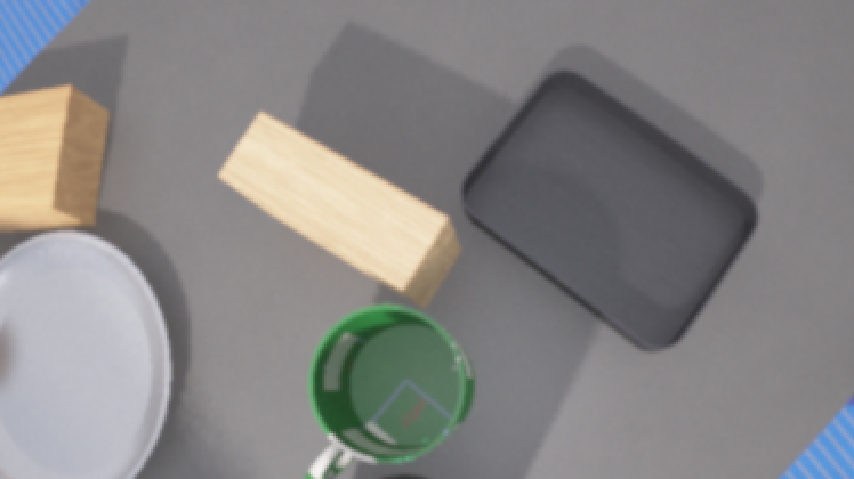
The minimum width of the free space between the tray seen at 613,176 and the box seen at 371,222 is 1.9 centimetres.
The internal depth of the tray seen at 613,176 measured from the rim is 2.7 centimetres.
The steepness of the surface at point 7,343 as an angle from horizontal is 1°.
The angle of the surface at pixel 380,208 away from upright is 90°.
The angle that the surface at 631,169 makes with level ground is 0°.
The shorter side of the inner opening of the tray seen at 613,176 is 12.3 centimetres.
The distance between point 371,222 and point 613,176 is 18.5 centimetres.
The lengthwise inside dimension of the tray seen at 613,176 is 17.5 centimetres.
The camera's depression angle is 75°.
